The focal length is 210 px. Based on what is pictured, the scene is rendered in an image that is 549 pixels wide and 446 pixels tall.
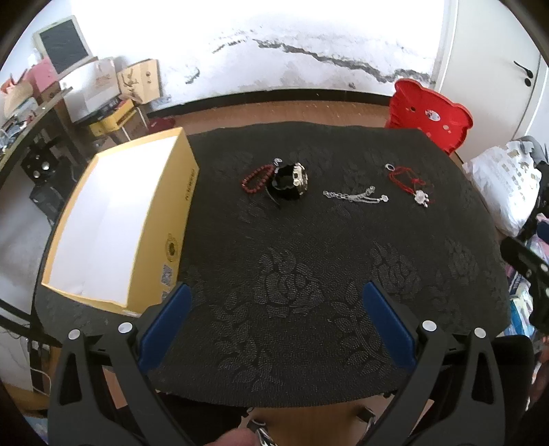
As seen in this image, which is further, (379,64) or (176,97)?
(176,97)

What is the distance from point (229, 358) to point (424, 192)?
45.3 centimetres

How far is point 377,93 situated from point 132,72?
75.17 inches

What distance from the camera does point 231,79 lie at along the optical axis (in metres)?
1.287

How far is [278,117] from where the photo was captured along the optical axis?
4.330 ft

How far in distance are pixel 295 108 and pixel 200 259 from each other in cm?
142.1

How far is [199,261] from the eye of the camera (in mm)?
302

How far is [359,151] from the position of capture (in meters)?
0.423

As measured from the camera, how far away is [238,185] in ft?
1.253

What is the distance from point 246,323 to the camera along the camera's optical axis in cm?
25.2

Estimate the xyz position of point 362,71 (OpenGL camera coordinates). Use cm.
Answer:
(67.4, 116.1, -121.2)

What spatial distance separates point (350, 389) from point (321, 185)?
0.332 metres

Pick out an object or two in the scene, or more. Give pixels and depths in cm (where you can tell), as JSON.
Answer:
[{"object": "worktop", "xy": [309, 261], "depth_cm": 29.6}, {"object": "open yellow box", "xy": [113, 219], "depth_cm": 35.4}, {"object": "red bead bracelet", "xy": [256, 178]}, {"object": "black watch", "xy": [289, 180], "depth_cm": 34.4}, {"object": "red cord necklace", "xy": [410, 183]}, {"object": "silver chain", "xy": [355, 196]}]

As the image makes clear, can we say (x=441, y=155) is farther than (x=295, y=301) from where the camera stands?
Yes

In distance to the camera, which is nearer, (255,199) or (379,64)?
(255,199)

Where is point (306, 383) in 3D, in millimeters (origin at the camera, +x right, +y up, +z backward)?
(39, -200, -203)

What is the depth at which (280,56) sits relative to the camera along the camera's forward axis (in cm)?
114.8

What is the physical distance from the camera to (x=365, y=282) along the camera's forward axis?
0.272 m
